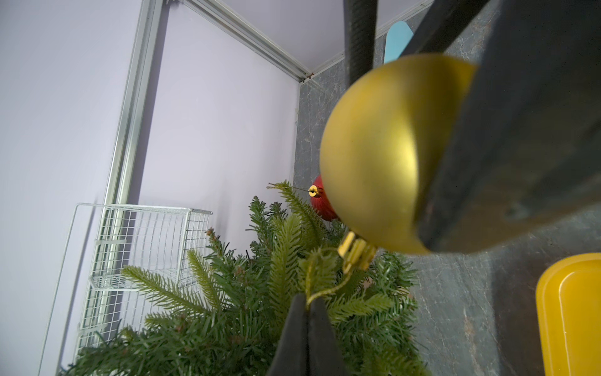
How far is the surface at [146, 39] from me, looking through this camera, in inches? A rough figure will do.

About 16in.

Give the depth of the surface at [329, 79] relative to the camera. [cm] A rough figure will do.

About 59cm.

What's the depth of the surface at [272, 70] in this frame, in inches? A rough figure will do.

About 26in.

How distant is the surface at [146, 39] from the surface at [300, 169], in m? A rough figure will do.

About 0.42m.

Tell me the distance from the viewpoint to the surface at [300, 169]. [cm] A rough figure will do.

About 61cm.

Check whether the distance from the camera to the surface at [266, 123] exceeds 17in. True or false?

True.

